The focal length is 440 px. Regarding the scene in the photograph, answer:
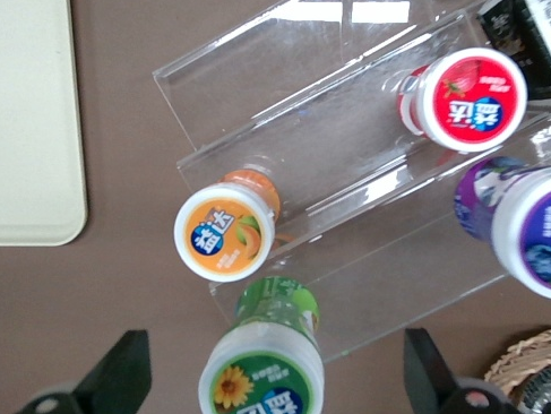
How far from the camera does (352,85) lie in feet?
1.25

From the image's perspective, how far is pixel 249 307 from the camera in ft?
0.78

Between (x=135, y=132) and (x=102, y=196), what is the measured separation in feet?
0.23

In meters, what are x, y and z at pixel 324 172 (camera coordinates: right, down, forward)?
(0.045, -0.032, 0.398)

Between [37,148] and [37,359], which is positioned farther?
[37,359]

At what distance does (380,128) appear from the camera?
385mm

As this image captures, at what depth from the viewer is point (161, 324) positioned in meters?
0.45

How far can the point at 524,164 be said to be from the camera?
0.734 feet

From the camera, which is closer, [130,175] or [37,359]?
[130,175]

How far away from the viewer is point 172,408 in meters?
0.47

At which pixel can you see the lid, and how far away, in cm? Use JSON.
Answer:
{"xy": [272, 370], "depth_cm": 19.1}

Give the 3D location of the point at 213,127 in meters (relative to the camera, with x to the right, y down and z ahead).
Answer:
(-0.057, -0.074, 0.402)

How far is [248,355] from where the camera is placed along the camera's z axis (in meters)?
0.19

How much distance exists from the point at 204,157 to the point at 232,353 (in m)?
0.25

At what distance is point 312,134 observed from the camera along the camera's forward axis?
392mm

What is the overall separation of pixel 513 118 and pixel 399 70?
17.2 centimetres

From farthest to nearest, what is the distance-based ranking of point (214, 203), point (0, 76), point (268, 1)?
point (0, 76)
point (268, 1)
point (214, 203)

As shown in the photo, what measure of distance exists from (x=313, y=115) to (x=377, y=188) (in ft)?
0.29
